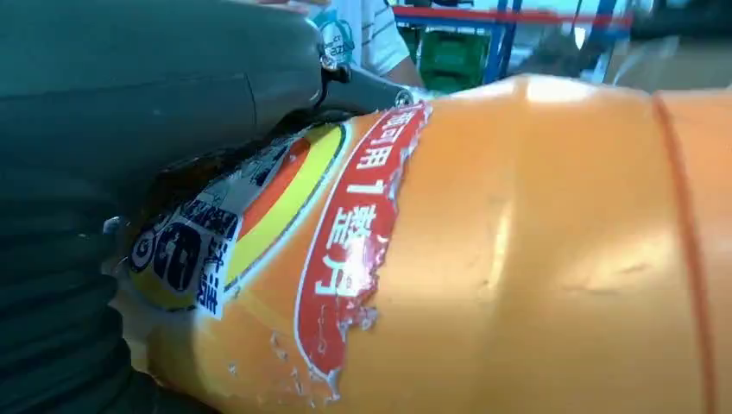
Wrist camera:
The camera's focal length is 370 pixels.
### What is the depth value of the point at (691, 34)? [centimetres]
The z-distance from the camera to the point at (691, 34) is 51.8 cm.

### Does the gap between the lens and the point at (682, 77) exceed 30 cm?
yes

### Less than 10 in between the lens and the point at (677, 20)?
no

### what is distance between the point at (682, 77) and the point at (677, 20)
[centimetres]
The 3D distance between the point at (682, 77) and the point at (677, 20) comes to 8.1 cm.

